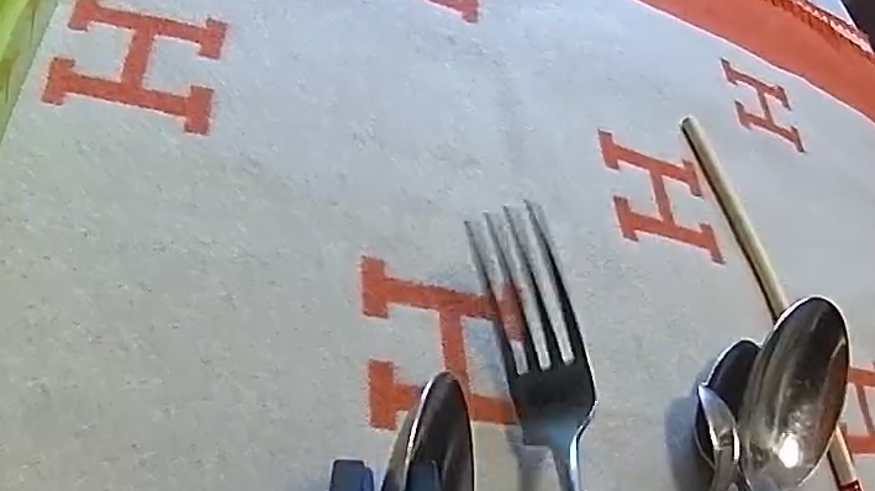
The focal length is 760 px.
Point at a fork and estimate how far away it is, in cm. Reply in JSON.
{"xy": [554, 396], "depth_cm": 18.1}
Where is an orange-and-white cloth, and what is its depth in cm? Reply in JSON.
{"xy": [328, 28], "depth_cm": 22.9}
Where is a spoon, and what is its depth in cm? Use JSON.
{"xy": [794, 396], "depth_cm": 19.9}
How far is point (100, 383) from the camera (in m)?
0.151
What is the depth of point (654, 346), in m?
0.215
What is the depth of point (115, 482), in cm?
14.2
